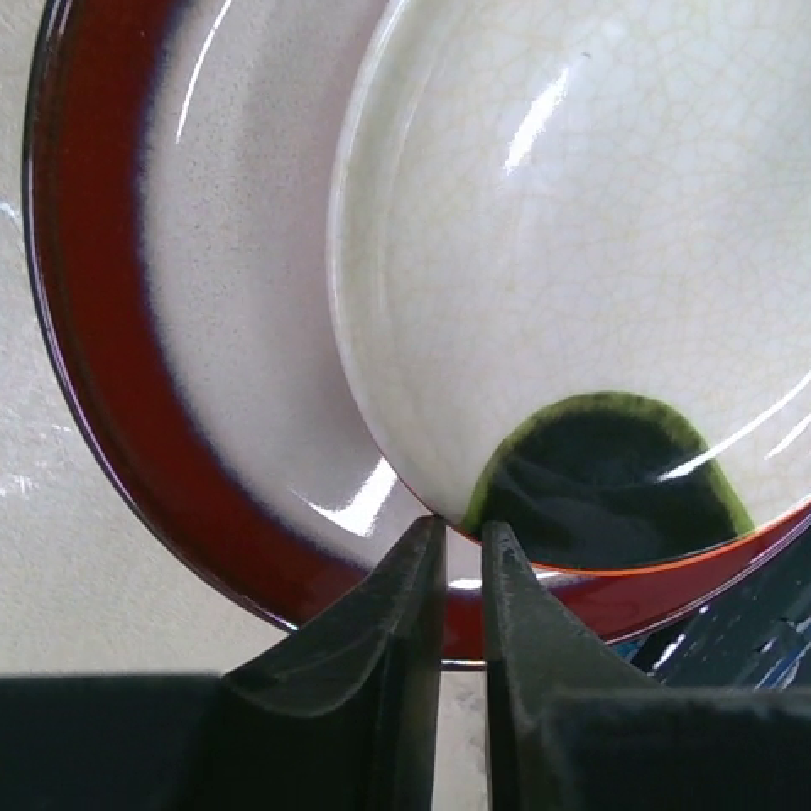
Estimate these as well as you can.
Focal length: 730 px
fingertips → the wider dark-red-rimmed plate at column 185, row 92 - 4 in
